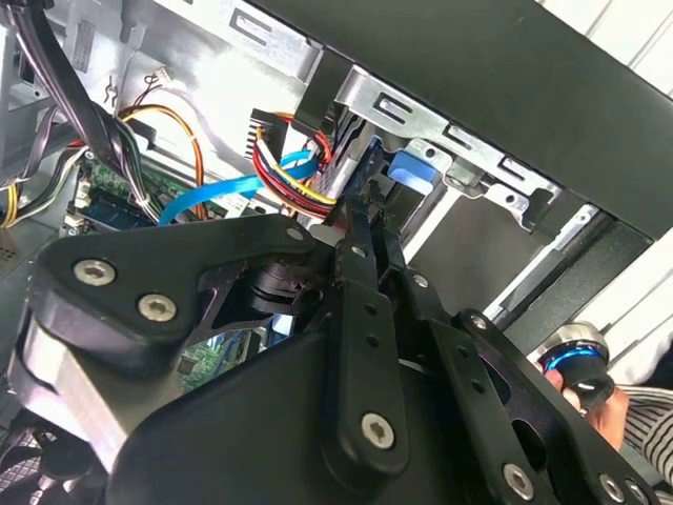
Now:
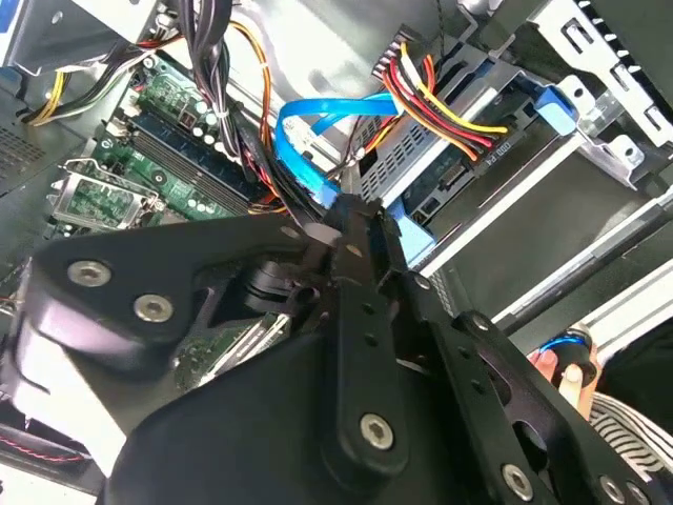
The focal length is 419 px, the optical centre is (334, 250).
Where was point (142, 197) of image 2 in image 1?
hidden
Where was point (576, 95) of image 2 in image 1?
[428, 155]
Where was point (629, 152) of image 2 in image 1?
[510, 199]
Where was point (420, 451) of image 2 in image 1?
on the gripper
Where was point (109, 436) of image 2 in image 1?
on the gripper
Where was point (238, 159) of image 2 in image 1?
hidden
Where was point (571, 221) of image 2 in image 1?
[499, 260]
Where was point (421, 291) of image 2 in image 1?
on the gripper
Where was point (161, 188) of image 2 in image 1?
hidden
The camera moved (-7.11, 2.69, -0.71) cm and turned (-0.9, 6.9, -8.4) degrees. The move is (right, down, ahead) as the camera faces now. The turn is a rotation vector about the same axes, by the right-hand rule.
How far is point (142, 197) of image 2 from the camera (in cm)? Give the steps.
Match in image 1: hidden, so can't triangulate
Depth by eye ~ 32.9 cm
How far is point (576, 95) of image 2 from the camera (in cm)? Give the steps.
Match in image 1: (428, 155)
Lens distortion: small
Corrected for the turn = (428, 155) rotated by (0.9, -6.9, 8.4) degrees = (390, 161)
Shift in x = 390 - 576 = -186 px
Pixels from centre = 390 - 334 = 56 px
Depth = (focal length * move right - pixels from centre * move ahead) / shift = (419 * (-7.11) - 56 * (-0.71)) / (-186) = (-2979.09 - (-39.76)) / (-186) = -2939.33 / (-186) = 15.8 cm
